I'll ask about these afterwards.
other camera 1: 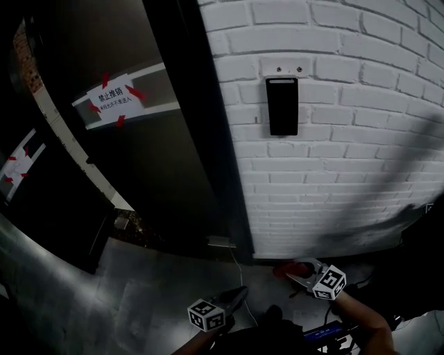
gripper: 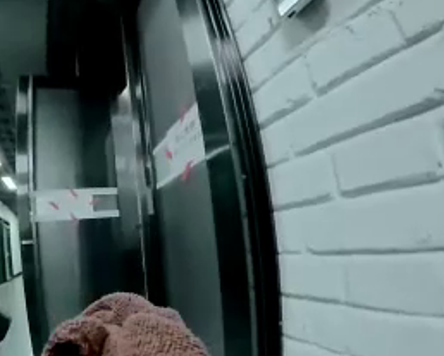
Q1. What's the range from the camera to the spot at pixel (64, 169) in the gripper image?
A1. 1.79 metres.

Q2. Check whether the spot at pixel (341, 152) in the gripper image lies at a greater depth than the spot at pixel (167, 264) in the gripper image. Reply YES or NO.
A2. NO.

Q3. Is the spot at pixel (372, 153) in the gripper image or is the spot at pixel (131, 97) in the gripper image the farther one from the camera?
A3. The spot at pixel (131, 97) in the gripper image.

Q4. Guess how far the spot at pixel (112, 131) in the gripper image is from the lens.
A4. 2.10 metres.

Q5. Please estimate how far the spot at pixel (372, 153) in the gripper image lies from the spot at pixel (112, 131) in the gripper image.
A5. 2.14 metres.

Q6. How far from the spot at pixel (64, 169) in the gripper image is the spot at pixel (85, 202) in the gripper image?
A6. 0.31 metres.

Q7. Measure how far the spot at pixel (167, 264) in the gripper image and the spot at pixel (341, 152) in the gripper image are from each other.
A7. 1.01 metres.

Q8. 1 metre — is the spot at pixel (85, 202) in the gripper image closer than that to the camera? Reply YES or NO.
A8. NO.

